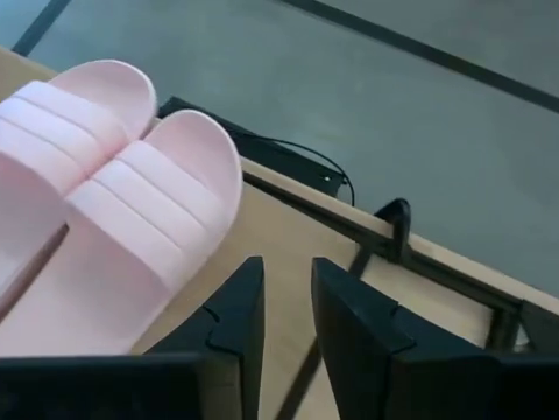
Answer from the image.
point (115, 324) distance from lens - 25 centimeters
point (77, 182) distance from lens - 25 centimeters
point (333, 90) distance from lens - 148 centimeters
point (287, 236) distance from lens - 31 centimeters
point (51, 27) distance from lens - 145 centimeters
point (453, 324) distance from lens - 45 centimeters
